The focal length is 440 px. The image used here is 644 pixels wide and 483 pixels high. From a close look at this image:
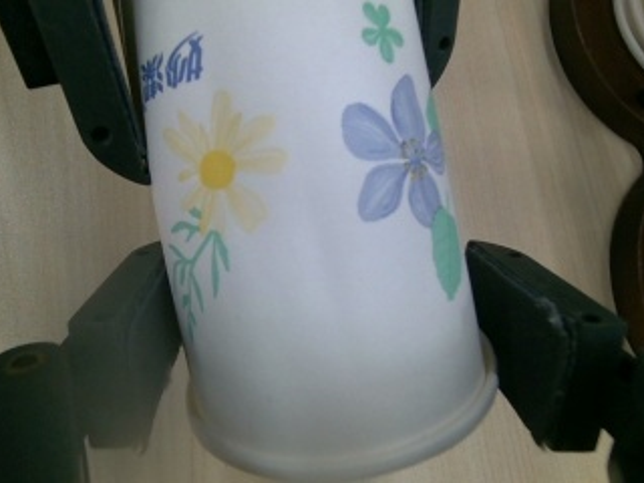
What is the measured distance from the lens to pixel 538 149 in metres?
0.166

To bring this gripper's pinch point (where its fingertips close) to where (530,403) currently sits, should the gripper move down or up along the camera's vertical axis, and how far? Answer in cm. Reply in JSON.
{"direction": "down", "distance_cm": 1.8}

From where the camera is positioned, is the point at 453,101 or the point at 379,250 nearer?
the point at 379,250

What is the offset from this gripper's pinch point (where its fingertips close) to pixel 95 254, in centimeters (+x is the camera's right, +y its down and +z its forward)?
(-6.6, -0.3, 1.1)

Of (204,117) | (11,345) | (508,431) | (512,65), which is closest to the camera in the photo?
(204,117)

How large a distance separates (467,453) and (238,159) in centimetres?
13.1

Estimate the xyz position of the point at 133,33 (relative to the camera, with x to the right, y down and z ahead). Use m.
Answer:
(-0.027, -0.030, 0.060)

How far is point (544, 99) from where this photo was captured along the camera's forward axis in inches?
6.69

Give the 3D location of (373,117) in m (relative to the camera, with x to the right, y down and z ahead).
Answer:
(0.006, -0.016, 0.056)

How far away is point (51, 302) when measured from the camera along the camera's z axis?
119 millimetres

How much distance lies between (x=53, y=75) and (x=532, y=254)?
15.2 centimetres

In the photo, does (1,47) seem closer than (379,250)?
No

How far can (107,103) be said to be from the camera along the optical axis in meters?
0.063

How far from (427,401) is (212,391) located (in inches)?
1.15

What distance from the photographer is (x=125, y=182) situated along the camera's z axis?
0.421 ft

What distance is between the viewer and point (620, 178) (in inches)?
6.78

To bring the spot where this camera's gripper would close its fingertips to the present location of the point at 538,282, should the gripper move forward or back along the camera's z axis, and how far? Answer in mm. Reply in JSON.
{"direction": "back", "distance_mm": 40}

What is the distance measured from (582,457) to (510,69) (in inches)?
5.39

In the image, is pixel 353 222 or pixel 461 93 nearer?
pixel 353 222

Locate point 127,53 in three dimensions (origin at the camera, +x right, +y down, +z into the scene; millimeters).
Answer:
(-29, -28, 62)

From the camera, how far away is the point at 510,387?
7.4 cm

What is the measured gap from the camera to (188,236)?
58 mm

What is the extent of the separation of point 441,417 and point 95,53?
0.069m

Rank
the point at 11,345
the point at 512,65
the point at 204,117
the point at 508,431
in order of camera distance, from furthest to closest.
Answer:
the point at 512,65
the point at 508,431
the point at 11,345
the point at 204,117

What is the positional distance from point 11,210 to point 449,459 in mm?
154

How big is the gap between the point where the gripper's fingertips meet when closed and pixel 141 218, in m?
0.057

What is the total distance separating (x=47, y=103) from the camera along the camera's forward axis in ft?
0.415
